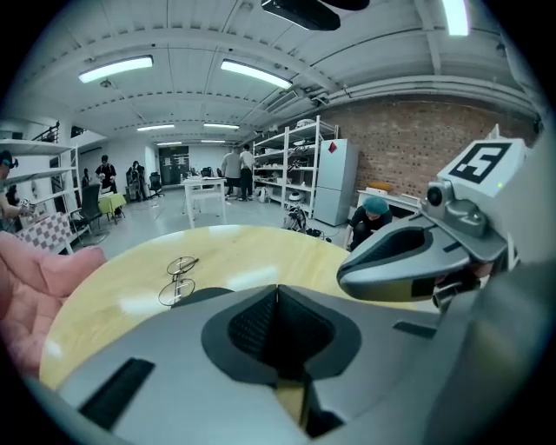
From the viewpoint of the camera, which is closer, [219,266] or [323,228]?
[219,266]

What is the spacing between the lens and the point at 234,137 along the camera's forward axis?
496.8 cm

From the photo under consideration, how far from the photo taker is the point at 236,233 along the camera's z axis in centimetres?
36.0

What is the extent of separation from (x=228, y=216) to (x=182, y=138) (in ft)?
16.154

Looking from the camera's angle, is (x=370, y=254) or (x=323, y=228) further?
(x=323, y=228)

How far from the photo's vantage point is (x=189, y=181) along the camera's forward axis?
5.144ft

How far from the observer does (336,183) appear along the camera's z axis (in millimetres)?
2108

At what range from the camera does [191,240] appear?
0.302m

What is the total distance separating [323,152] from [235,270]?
8.335ft

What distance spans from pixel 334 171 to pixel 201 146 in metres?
5.379

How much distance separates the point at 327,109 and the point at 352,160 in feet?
5.153

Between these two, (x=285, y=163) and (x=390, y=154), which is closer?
(x=390, y=154)

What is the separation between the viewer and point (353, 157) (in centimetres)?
201.0

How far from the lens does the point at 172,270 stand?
195 millimetres

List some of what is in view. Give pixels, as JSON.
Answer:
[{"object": "case", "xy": [194, 295]}, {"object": "glasses", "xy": [178, 279]}]

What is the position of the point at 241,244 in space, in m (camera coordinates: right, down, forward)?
(-0.082, 0.057, 0.306)

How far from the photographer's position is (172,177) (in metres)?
4.685

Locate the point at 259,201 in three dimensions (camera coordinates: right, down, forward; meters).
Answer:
(-0.522, -0.624, 4.059)
